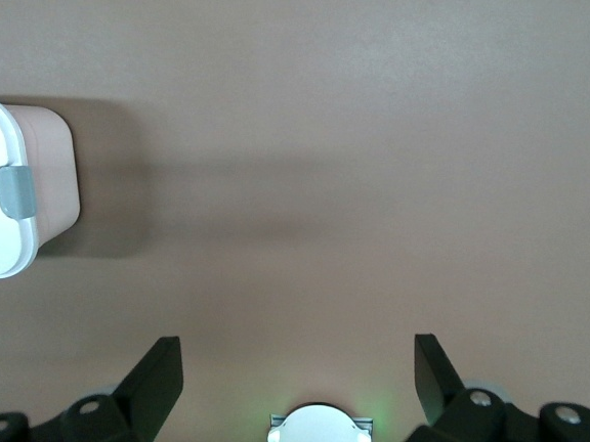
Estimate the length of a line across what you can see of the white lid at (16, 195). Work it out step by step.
Actual size ≈ 18.9 cm
Endpoints: (16, 123), (16, 273)
Size in the image = 273 - 123 = 150 px
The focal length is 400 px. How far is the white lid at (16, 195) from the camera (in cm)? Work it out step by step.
Depth = focal length × actual size / size in the image = 400 × 18.9 / 150 = 50.4 cm
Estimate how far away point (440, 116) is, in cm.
57.4
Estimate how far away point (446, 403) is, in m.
0.112
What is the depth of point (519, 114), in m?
0.567
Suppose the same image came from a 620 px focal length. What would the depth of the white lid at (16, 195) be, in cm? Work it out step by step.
Depth = focal length × actual size / size in the image = 620 × 18.9 / 150 = 78.1 cm
